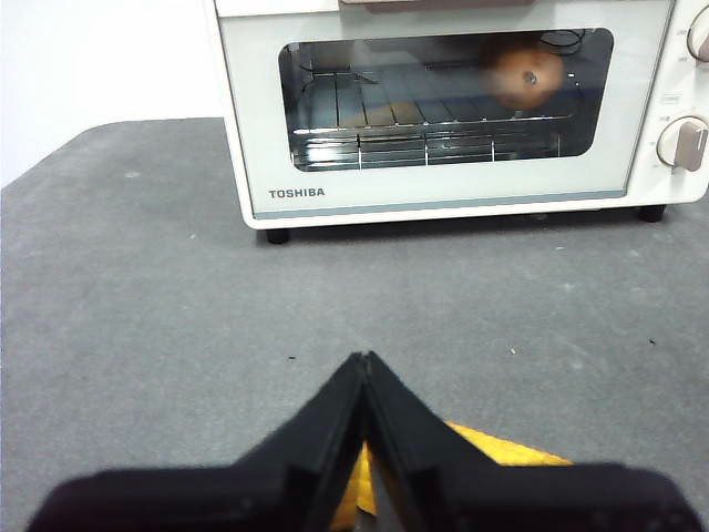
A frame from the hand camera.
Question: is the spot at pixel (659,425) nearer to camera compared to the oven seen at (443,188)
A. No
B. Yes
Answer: B. Yes

